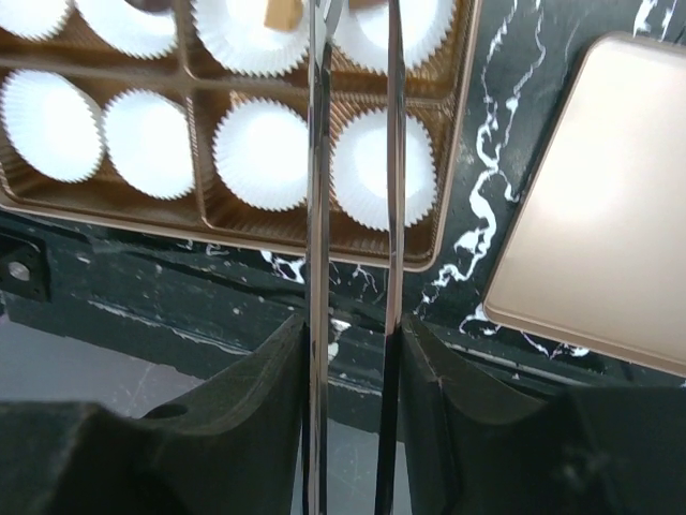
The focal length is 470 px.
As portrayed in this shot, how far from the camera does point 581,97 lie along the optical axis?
0.271 m

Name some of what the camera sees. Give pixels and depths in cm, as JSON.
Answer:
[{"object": "rose-gold lid", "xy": [665, 215], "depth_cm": 29.2}]

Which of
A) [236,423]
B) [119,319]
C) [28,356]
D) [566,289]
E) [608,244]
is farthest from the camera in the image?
[28,356]

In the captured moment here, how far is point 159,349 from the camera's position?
1.517 ft

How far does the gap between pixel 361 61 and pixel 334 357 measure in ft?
0.836

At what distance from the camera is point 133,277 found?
43.0 cm

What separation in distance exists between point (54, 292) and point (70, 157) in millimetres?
182

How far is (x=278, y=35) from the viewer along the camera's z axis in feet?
0.898

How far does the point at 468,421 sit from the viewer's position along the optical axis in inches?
2.42

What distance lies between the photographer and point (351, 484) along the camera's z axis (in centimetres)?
49.4

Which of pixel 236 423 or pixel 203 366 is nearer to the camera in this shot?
pixel 236 423

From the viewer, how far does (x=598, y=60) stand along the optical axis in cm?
26.0

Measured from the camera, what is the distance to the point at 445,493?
73 mm

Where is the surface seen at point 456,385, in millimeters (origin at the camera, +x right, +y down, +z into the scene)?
(21, 24, 85)

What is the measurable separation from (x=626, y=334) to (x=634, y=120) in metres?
0.159

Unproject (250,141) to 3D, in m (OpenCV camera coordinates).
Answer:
(-0.059, -0.075, 0.302)

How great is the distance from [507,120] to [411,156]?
0.068 meters

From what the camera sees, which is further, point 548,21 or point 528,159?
point 528,159
